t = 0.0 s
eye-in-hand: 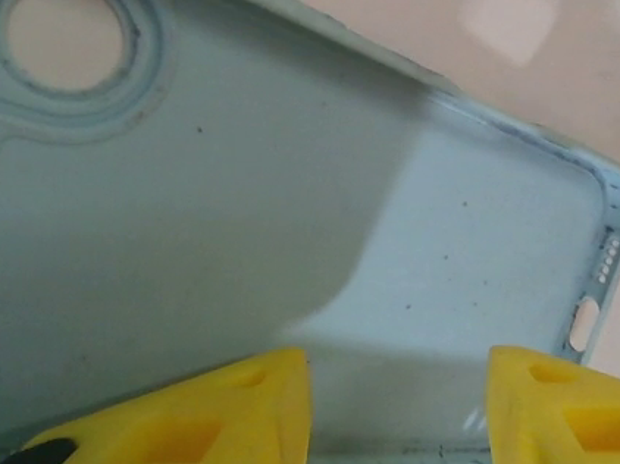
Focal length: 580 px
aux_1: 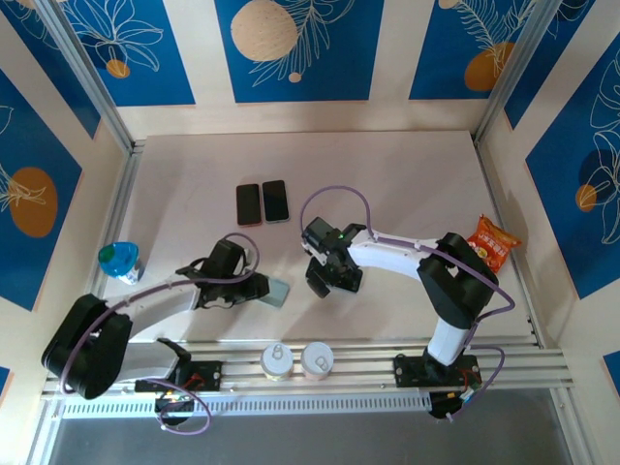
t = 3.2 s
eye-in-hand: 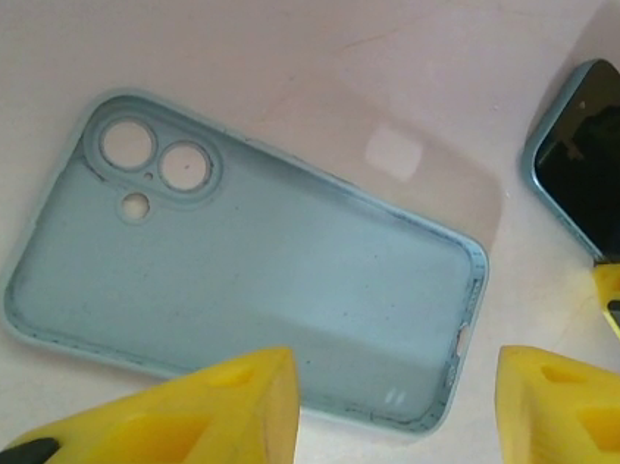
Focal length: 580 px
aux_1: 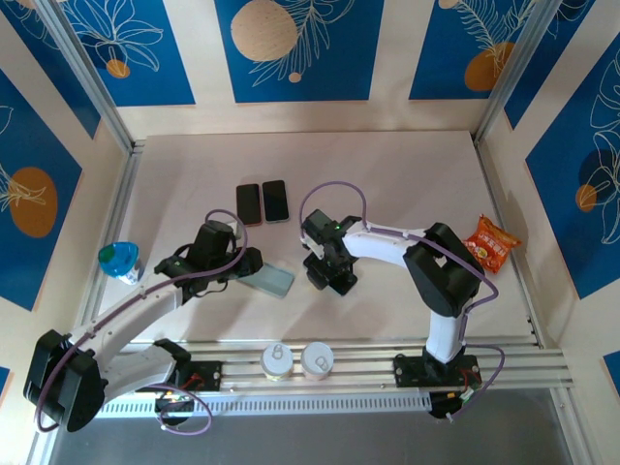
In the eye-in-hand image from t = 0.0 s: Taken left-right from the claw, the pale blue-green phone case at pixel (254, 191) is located 2 centimetres to the left.
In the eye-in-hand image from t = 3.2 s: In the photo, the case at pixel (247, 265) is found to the left of the gripper.
